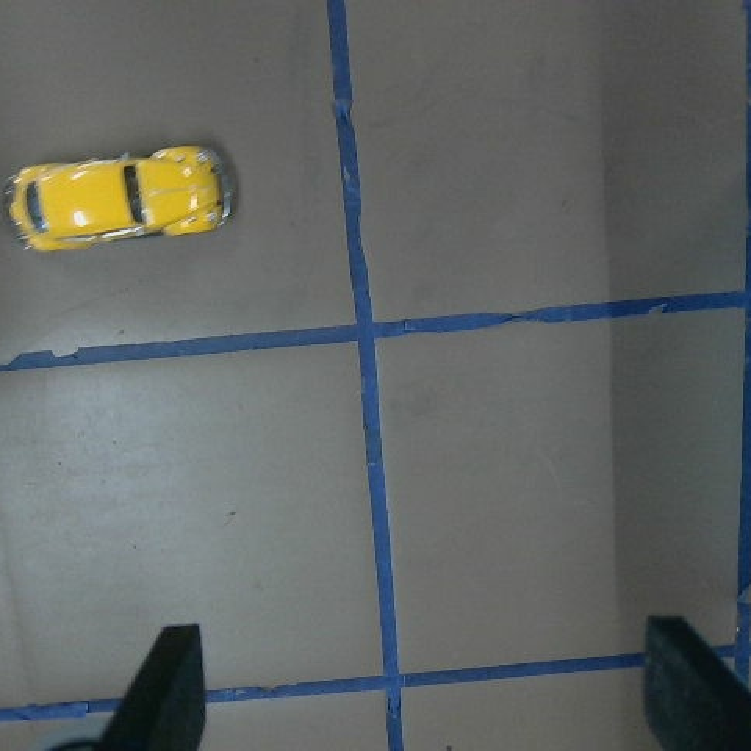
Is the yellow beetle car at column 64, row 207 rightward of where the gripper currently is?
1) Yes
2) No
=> 2
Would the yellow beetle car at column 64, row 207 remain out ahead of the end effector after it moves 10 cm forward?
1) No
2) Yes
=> 2
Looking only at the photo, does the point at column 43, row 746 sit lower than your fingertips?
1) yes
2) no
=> 1
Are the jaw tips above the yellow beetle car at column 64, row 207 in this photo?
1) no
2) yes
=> 1
